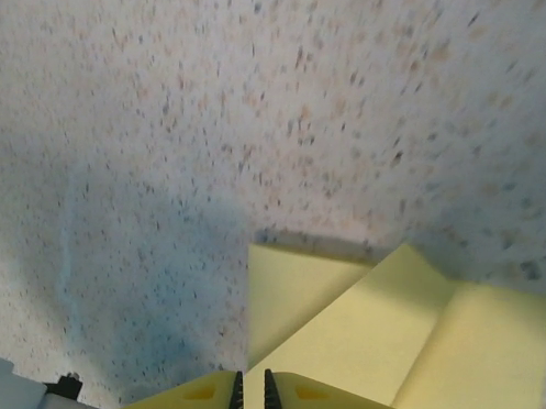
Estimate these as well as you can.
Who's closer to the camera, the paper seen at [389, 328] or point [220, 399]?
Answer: point [220, 399]
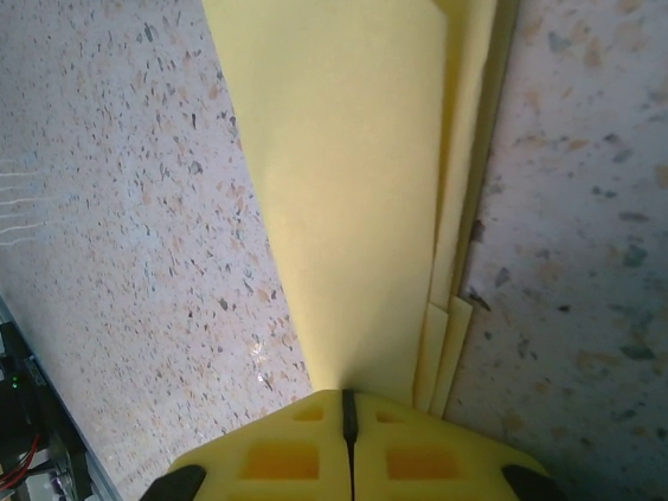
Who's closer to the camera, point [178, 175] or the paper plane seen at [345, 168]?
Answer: the paper plane seen at [345, 168]
